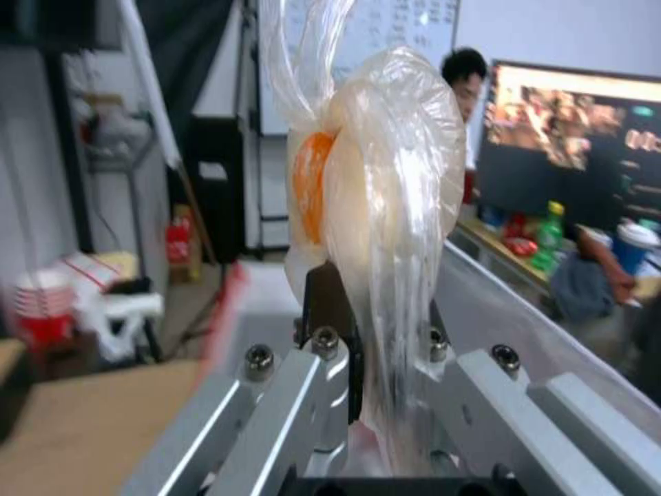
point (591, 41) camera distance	279.2 centimetres
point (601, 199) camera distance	105.9 centimetres
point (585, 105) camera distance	103.9 centimetres
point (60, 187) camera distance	100.8 centimetres
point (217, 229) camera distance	258.0 centimetres
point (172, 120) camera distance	98.0 centimetres
